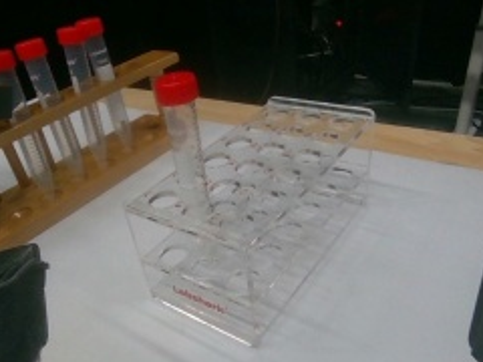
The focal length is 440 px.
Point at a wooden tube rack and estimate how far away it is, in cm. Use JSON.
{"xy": [13, 214], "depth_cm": 35.6}
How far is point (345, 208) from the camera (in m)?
0.32
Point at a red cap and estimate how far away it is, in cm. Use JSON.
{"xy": [176, 85], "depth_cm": 21.1}
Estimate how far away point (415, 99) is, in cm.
192.5
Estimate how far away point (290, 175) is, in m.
0.24
